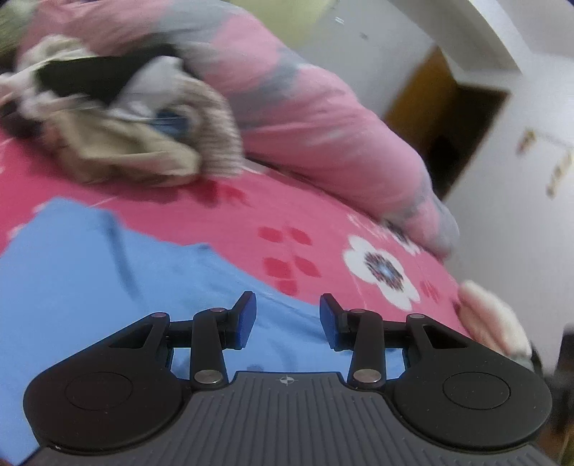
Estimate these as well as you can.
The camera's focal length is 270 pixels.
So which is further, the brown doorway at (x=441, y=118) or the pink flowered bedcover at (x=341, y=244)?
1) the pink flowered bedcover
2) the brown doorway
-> 2)
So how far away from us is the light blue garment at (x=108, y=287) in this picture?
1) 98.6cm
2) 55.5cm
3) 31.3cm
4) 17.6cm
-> 4)
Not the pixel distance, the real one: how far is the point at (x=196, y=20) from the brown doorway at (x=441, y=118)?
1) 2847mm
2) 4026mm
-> 1)
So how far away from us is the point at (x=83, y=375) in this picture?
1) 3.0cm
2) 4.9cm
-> 2)
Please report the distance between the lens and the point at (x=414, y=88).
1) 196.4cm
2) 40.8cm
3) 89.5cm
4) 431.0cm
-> 1)
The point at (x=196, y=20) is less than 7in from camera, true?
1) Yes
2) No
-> 2)
